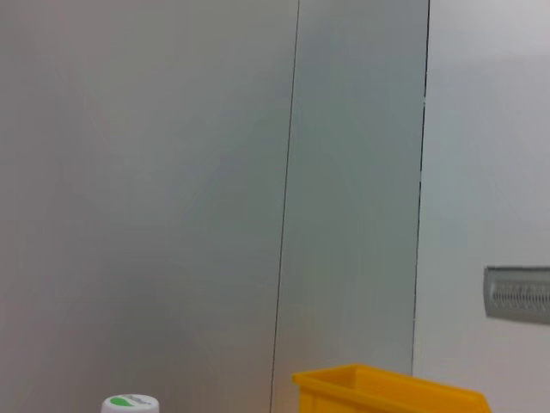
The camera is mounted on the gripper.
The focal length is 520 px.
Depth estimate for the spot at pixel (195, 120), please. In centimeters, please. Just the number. 60.5
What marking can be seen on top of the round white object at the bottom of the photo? It has a green leaf-like shape printed on it.
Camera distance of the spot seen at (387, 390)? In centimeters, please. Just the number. 70.0
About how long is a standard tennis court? A standard tennis court is about 24 meters (78 feet) long.
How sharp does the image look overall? The image looks a little soft and grainy, without much fine detail.
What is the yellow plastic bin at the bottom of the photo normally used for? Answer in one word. Storage
